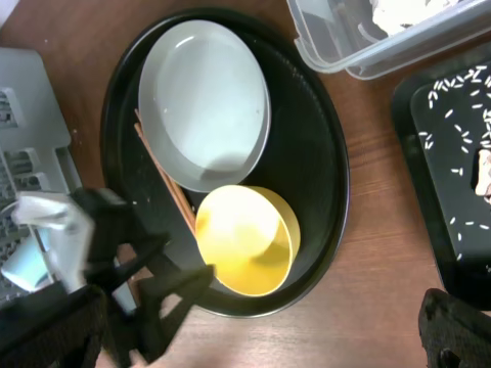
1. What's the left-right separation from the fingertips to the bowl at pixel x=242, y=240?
0.9 inches to the left
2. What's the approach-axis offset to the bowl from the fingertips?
10.2 inches
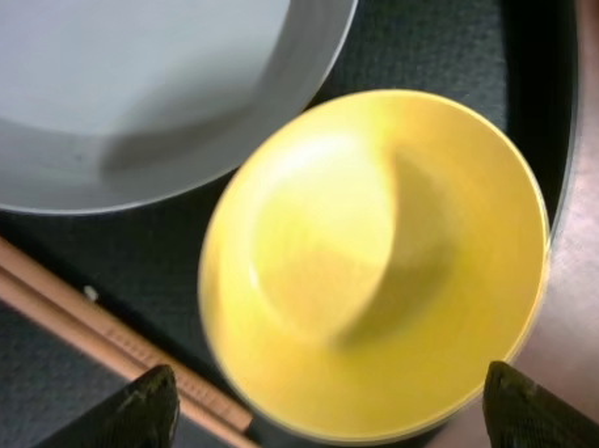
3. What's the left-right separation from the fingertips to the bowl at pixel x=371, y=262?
0.7 inches to the right
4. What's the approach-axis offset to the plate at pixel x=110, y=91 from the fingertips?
3.3 inches
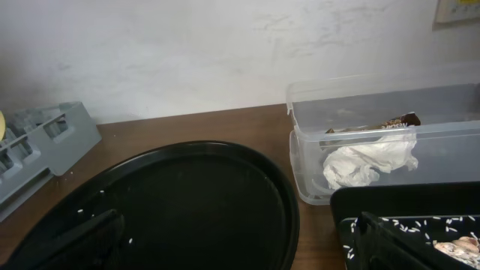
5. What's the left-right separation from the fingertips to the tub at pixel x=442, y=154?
8.6 inches to the right
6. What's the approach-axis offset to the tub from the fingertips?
6.2 inches
